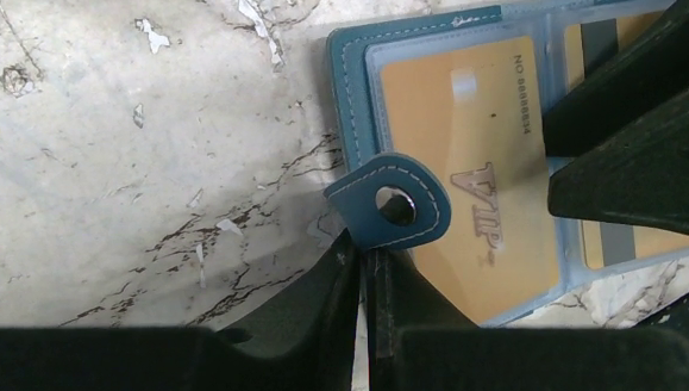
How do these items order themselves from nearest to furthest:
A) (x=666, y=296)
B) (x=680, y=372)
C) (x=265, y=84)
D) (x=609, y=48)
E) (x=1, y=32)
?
(x=680, y=372) → (x=1, y=32) → (x=265, y=84) → (x=609, y=48) → (x=666, y=296)

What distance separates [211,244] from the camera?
13.9 cm

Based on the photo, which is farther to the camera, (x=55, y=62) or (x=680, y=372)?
(x=55, y=62)

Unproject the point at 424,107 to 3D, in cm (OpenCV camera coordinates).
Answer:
(2.3, -2.5, 14.5)

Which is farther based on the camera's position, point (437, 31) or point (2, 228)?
point (437, 31)

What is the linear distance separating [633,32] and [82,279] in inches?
7.10

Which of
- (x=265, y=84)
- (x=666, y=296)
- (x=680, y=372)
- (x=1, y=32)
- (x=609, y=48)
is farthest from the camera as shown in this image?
(x=666, y=296)

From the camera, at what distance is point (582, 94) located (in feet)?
0.499

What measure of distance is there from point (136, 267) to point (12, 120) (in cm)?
4.3

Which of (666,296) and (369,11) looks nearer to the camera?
(369,11)

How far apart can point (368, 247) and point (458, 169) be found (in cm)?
4.4

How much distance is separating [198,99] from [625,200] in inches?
4.43

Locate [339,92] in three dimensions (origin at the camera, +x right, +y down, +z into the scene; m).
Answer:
(-0.001, -0.027, 0.137)

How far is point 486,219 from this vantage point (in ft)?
0.526

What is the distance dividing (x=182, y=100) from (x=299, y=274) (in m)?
0.057

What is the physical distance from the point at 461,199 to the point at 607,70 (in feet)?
0.194

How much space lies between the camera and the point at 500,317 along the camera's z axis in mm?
170

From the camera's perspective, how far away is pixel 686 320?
8.73 inches

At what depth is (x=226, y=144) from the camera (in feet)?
0.446

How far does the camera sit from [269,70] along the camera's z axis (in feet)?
0.446

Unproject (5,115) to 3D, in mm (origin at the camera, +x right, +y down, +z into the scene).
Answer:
(-74, -18, 118)

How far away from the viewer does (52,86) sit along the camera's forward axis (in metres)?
0.120

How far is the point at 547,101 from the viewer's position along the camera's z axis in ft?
0.526
